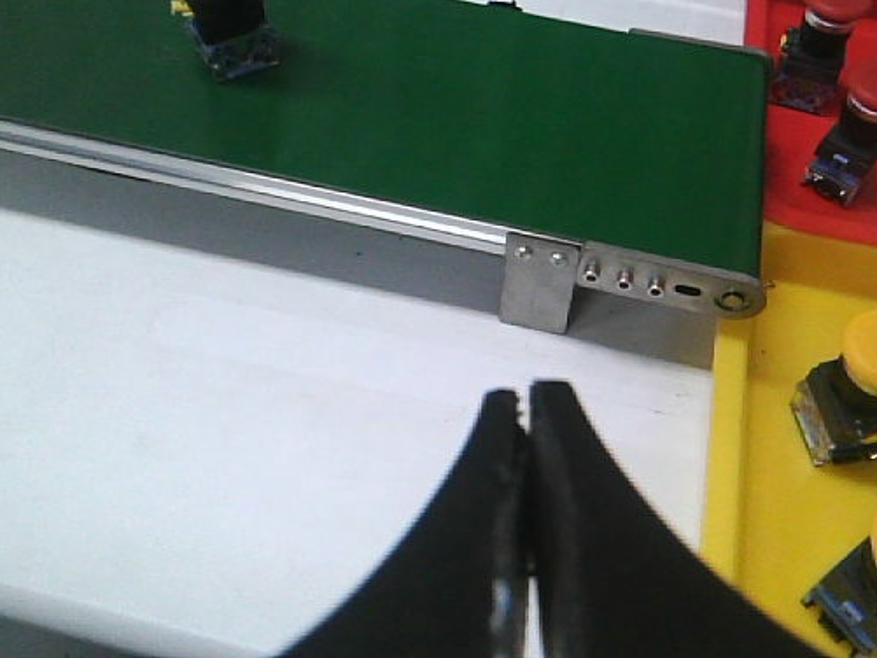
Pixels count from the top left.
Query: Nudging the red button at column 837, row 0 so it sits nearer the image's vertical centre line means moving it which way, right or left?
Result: Left.
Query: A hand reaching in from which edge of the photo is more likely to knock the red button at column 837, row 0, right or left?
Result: Right.
